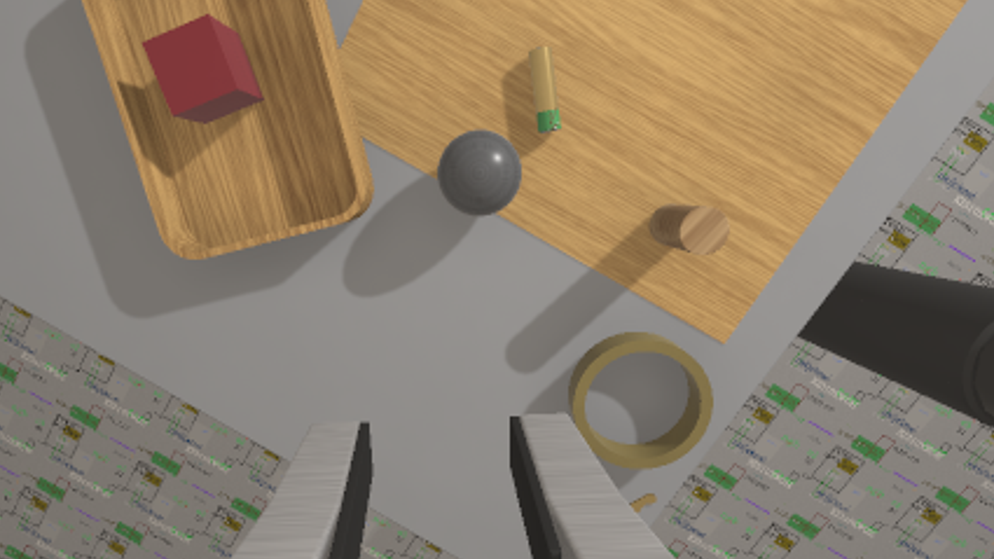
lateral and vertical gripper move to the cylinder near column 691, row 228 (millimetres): right: 146 and up: 7
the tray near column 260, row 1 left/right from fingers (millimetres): left: 110
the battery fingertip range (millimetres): 310
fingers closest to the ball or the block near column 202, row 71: ball
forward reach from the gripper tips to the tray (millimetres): 322
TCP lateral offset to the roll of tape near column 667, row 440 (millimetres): right: 165
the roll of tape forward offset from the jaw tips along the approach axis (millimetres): 265
